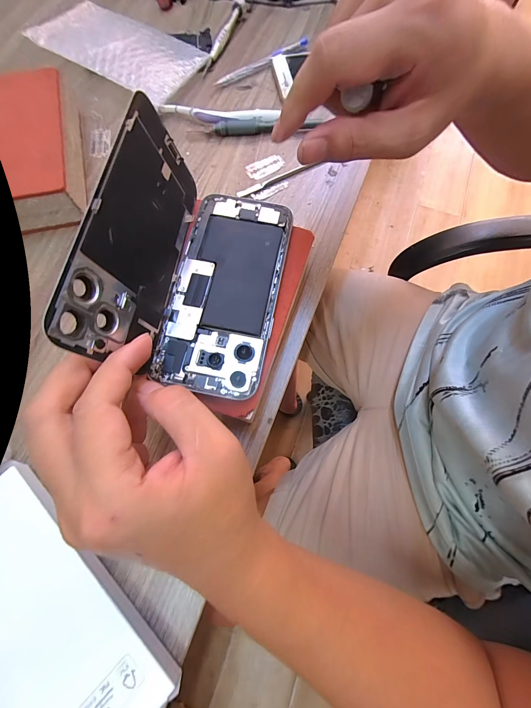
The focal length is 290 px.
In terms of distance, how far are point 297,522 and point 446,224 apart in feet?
4.449

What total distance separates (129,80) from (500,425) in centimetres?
49.8

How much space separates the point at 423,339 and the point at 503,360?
0.480 feet

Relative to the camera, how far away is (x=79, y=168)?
28.9cm

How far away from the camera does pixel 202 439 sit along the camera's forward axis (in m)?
0.143

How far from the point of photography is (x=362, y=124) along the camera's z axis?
0.545 ft

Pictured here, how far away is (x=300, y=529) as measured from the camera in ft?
1.200

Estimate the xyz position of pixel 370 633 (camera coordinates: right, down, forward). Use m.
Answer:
(0.066, 0.175, 0.179)

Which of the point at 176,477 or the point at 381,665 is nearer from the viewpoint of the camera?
the point at 176,477

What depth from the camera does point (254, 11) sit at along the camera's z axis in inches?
15.19

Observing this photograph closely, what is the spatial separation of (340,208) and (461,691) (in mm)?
377

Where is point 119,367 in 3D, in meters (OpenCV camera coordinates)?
(-0.077, 0.007, 0.149)

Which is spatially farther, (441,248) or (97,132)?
(441,248)

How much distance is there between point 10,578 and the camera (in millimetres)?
186

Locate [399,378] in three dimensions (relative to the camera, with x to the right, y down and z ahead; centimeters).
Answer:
(18.1, 3.3, 38.6)

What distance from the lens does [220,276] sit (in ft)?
0.706

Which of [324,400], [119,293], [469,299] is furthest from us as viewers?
[324,400]

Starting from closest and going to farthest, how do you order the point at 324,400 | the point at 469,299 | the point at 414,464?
the point at 414,464
the point at 469,299
the point at 324,400

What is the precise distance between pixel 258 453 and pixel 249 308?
112mm

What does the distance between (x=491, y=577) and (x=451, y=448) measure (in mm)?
167

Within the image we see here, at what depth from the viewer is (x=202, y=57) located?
34.1 cm

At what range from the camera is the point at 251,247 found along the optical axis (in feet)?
0.738

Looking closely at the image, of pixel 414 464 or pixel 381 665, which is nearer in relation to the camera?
pixel 381 665
